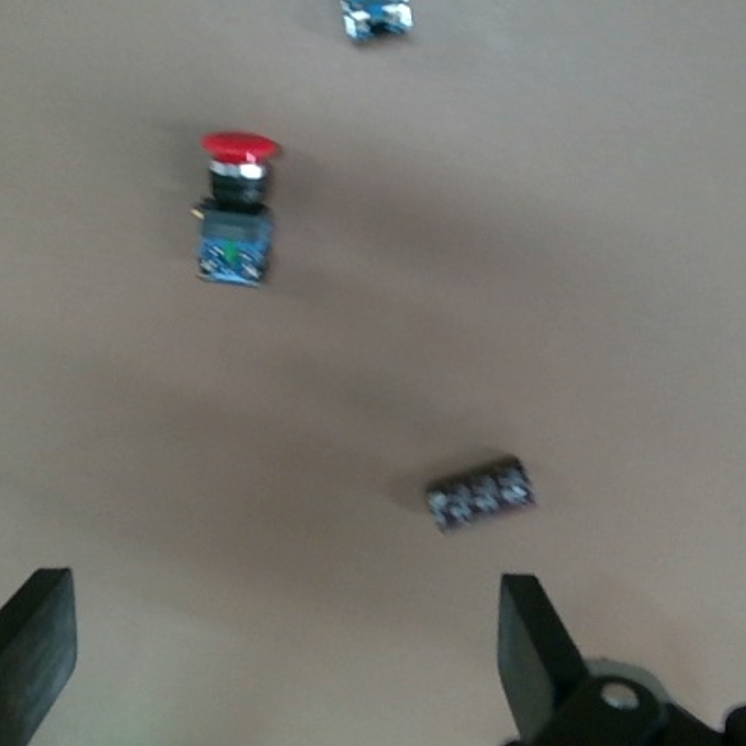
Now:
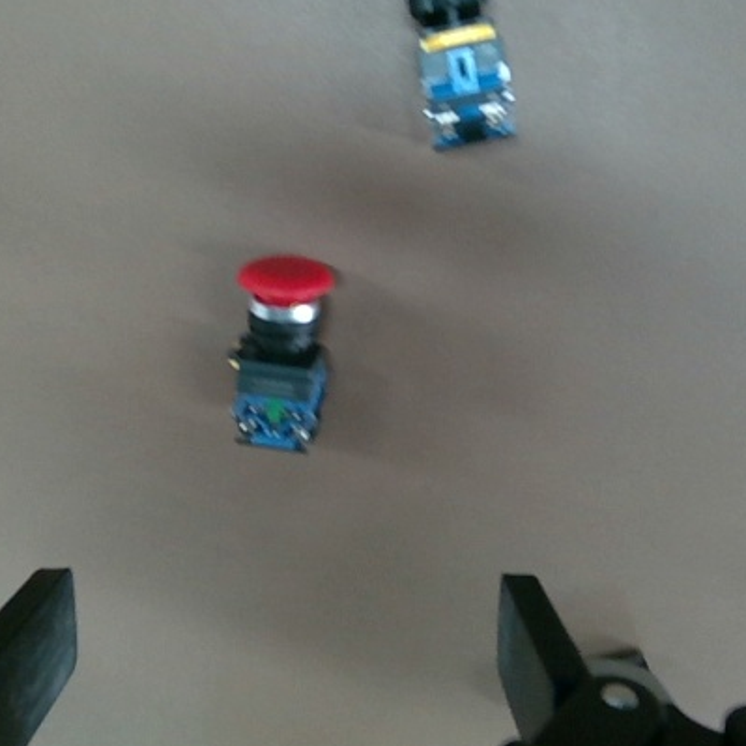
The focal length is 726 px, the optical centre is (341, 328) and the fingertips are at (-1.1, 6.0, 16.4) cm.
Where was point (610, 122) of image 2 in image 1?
[482, 25]
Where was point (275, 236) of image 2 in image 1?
[228, 116]
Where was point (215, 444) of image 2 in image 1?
[182, 289]
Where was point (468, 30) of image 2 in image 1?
out of view
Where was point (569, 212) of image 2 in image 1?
[453, 94]
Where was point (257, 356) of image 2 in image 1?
[216, 206]
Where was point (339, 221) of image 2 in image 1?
[279, 103]
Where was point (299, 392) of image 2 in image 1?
[250, 235]
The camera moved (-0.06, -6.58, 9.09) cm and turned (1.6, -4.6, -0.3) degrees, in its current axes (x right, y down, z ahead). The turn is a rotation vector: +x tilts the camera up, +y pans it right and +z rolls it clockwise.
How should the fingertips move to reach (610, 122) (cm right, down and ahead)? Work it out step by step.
Same point in image 1: (482, 25)
Lens distortion: small
Corrected for the turn = (482, 25) rotated by (-1.6, 4.6, 0.3) degrees = (543, 44)
Shift in y = 44 - 122 = -78 px
Pixels from centre = 44 - 328 = -284 px
Depth = (focal length × move down - pixels from centre × move ahead) / shift = (726 × (-6.58) - (-284) × 9.09) / (-78) = (-4777.08 - (-2581.56)) / (-78) = -2195.52 / (-78) = 28.1 cm
Right of the camera = (x - centre x) × depth / focal length = (610 - 341) × 28.1 / 726 = 10.4 cm
Down from the camera = (y - centre y) × depth / focal length = (122 - 328) × 28.1 / 726 = -8.0 cm
Offset = (right, down, depth) - fingertips = (10.4, -8.0, 28.1) - (-1.1, 6.0, 16.4) = (11.5, -14.0, 11.7) cm
Between the fingers? no
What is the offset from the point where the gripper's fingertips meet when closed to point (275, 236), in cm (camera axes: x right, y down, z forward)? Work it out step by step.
Same point in image 1: (228, 116)
Lens distortion: small
Corrected for the turn = (228, 116) rotated by (-1.6, 4.6, 0.3) degrees = (289, 139)
Shift in y = 139 - 236 = -97 px
Pixels from centre = 139 - 328 = -189 px
Depth = (focal length × move down - pixels from centre × move ahead) / shift = (726 × (-6.58) - (-189) × 9.09) / (-97) = (-4777.08 - (-1718.01)) / (-97) = -3059.07 / (-97) = 31.5 cm
Right of the camera = (x - centre x) × depth / focal length = (275 - 341) × 31.5 / 726 = -2.9 cm
Down from the camera = (y - centre y) × depth / focal length = (236 - 328) × 31.5 / 726 = -4.0 cm
Offset = (right, down, depth) - fingertips = (-2.9, -4.0, 31.5) - (-1.1, 6.0, 16.4) = (-1.8, -10.0, 15.1) cm
Between the fingers? no
